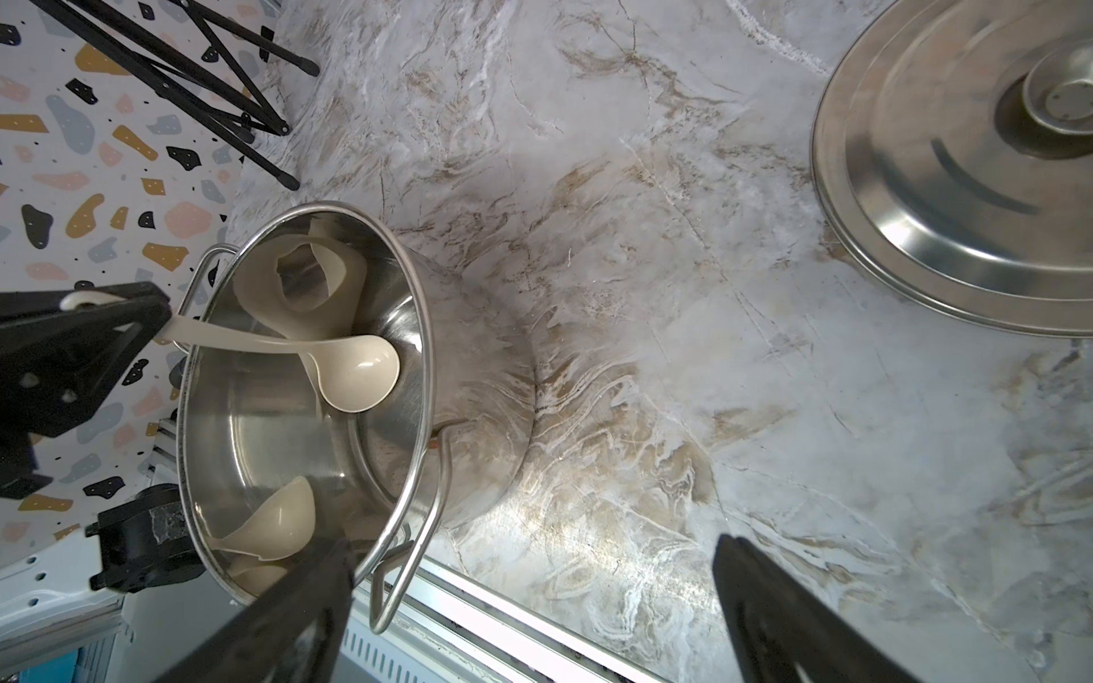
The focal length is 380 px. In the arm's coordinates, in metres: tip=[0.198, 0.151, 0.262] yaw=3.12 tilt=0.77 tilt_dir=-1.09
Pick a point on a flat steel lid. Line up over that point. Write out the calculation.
Flat steel lid: at (958, 177)
Going straight down, the gripper lands at: (668, 463)
Offset right in the image ≈ 0.197 m
Offset up in the image ≈ 0.182 m
Image right, in the arm's axes = (cos(yaw), sin(yaw)) = (cos(3.12), sin(3.12)) = (-1.000, 0.022)
Image up, in the arm's axes = (-sin(yaw), cos(yaw)) = (-0.022, -1.000)
Move = offset right × image right + offset up × image up = 0.197 × (-1.000, 0.022) + 0.182 × (-0.022, -1.000) = (-0.201, -0.178) m
Target = tip + move = (0.198, 0.151) + (-0.201, -0.178) = (-0.003, -0.027) m
Distance to move = √((-0.201)² + (-0.178)²) = 0.268 m
Already lined up (within 0.02 m)? 0.268 ≥ 0.02, so no
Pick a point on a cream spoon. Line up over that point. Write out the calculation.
Cream spoon: at (362, 373)
Going straight down, the gripper lands at: (668, 463)
Offset right in the image ≈ -0.323 m
Offset up in the image ≈ 0.079 m
Image right, in the arm's axes = (cos(yaw), sin(yaw)) = (cos(3.12), sin(3.12)) = (-1.000, 0.022)
Image up, in the arm's axes = (-sin(yaw), cos(yaw)) = (-0.022, -1.000)
Move = offset right × image right + offset up × image up = -0.323 × (-1.000, 0.022) + 0.079 × (-0.022, -1.000) = (0.321, -0.086) m
Target = tip + move = (0.198, 0.151) + (0.321, -0.086) = (0.519, 0.065) m
Distance to move = √(0.321² + (-0.086)²) = 0.332 m
Already lined up (within 0.02 m)? 0.332 ≥ 0.02, so no
